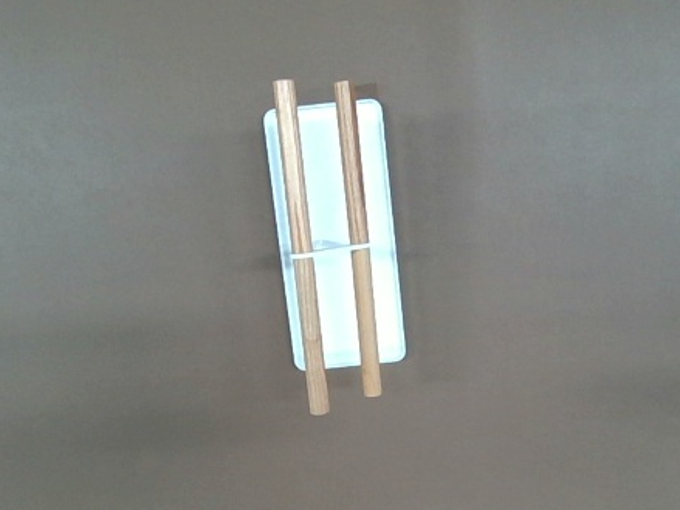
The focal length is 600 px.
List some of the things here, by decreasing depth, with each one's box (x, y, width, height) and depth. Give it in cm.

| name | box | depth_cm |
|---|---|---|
| white rectangular plastic tray | [263, 99, 143, 271] | 53.9 |
| wooden dowel rod | [335, 81, 46, 316] | 42.9 |
| wooden dowel rod | [274, 79, 56, 336] | 40.4 |

